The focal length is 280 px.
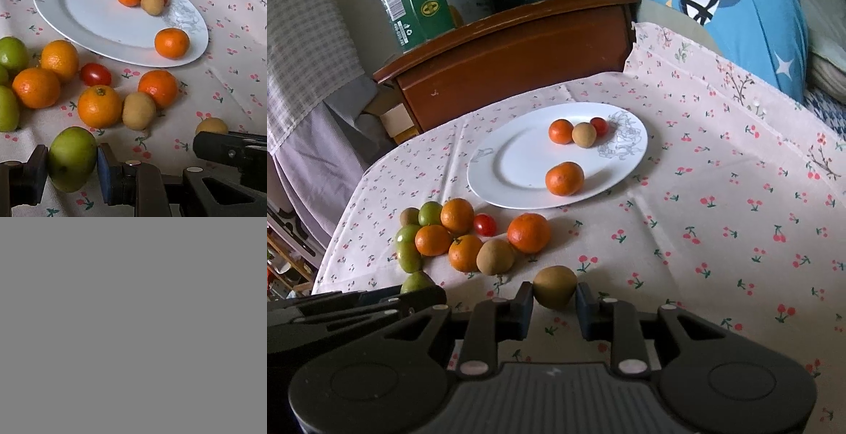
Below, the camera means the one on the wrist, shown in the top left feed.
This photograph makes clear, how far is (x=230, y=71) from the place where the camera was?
30.2cm

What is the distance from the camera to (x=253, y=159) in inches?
4.79

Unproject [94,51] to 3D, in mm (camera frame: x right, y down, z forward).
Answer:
(-32, -48, 233)

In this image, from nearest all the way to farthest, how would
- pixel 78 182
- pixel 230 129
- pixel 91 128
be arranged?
pixel 78 182
pixel 91 128
pixel 230 129

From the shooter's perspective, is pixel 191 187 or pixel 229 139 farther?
pixel 229 139

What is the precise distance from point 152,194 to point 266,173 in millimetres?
62

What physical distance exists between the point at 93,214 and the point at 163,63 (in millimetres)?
148

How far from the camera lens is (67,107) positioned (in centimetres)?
20.4

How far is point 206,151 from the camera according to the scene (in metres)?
0.183

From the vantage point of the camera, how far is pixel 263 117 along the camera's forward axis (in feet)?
0.879

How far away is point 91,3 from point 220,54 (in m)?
0.160

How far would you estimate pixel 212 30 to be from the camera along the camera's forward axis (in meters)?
0.355

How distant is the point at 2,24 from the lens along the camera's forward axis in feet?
0.782

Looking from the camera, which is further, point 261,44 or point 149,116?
point 261,44

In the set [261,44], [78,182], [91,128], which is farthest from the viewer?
[261,44]

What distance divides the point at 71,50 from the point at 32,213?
0.121 metres

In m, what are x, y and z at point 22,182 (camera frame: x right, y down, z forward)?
(-0.040, 0.028, 0.097)

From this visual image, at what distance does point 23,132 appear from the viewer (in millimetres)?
180

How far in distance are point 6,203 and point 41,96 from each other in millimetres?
118

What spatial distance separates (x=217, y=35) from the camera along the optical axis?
35.1cm

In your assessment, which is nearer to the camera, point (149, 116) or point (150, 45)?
point (149, 116)

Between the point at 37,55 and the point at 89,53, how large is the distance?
1.83 inches

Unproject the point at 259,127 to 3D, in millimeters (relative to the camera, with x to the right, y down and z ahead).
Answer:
(123, 20, 256)
